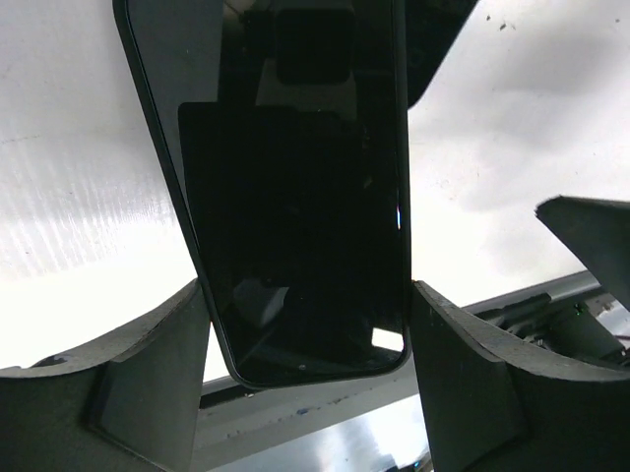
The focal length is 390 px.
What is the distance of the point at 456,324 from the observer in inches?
3.84

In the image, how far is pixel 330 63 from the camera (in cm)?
10.4

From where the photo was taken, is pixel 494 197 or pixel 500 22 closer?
pixel 500 22

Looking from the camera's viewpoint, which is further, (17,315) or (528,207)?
(528,207)

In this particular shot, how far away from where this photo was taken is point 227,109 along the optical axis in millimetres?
107

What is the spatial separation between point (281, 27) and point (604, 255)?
17.2cm

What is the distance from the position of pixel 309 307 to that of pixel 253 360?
1.25 inches

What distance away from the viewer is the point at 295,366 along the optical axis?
150 mm

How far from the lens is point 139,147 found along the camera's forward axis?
131mm

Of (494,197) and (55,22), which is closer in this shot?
(55,22)

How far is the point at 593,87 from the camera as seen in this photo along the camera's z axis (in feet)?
0.653

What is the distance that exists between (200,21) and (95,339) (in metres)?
0.082

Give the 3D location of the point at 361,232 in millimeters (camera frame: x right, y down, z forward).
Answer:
(15, -3, 129)

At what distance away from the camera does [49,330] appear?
17.4cm

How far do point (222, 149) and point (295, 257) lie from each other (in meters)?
0.042

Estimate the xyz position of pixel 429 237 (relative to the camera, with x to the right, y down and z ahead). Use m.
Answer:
(0.070, -0.003, 0.240)

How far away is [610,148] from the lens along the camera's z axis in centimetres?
24.8

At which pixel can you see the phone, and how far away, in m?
[295,198], 0.121 m
